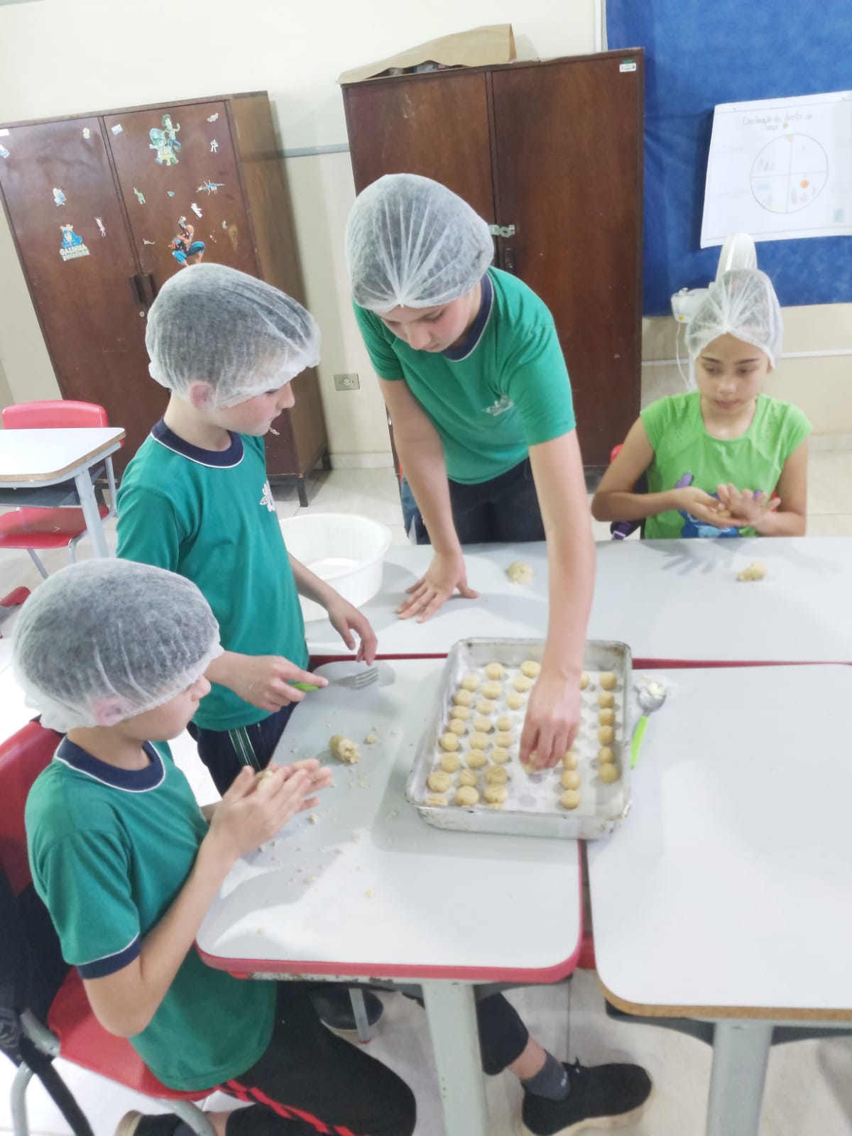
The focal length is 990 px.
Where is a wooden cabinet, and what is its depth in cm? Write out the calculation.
Position in the image: (537, 193)
Edge pixels: (459, 71), (636, 412)
Size in the image = √((636 − 459)² + (412 − 71)²) = 384 px
Real size ≈ 128.8 cm
Distance = focal length × real size ÷ size in the image = 990 × 128.8 ÷ 384 = 332.1 cm
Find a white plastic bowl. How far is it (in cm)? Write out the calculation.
Position in the image: (339, 554)
Edge pixels: (289, 518), (380, 584)
Size in the image = √((380 − 289)² + (584 − 518)²) = 112 px
Real size ≈ 24.2 cm
Distance = focal length × real size ÷ size in the image = 990 × 24.2 ÷ 112 = 213.9 cm
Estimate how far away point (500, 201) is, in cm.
338.2
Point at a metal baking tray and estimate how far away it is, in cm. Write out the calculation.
Position in the image: (522, 787)
Edge pixels: (412, 770), (628, 734)
Size in the image = √((628 − 412)² + (770 − 734)²) = 219 px
Real size ≈ 30.2 cm
Distance = focal length × real size ÷ size in the image = 990 × 30.2 ÷ 219 = 136.5 cm
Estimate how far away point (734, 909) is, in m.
1.190
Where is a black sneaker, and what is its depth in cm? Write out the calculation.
Position in the image: (342, 1009)
Edge pixels: (312, 1001), (380, 1016)
Size in the image = √((380 − 312)² + (1016 − 1001)²) = 70 px
Real size ≈ 13.0 cm
Distance = focal length × real size ÷ size in the image = 990 × 13.0 ÷ 70 = 183.9 cm
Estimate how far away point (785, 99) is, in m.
3.348
